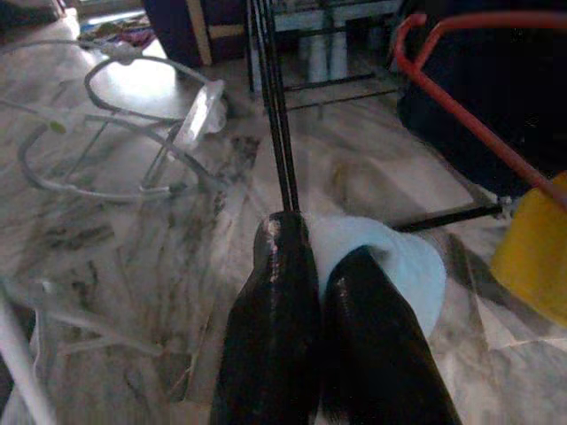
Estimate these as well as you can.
Is the point at column 241, row 164 nearer the camera than the pale cloth at column 390, row 261 is? Answer yes or no. no
What depth would a depth sensor at the camera report for the point at column 106, row 190 in mm? 1067 mm
What's the depth to the point at column 23, row 156 in mm? 968 mm
How much distance lies between the point at column 23, row 156 and the pale cloth at column 390, row 261, point to point in mm? 1166 mm
depth check: the point at column 247, row 143 vs the point at column 497, row 359, which is farther the point at column 247, row 143
Kindly provide the distance between the point at column 247, row 143 and the point at column 106, row 190. I need it in mm. 456 mm
Estimate the distance from the camera to the point at column 260, row 187. I need it in mm. 1050 mm
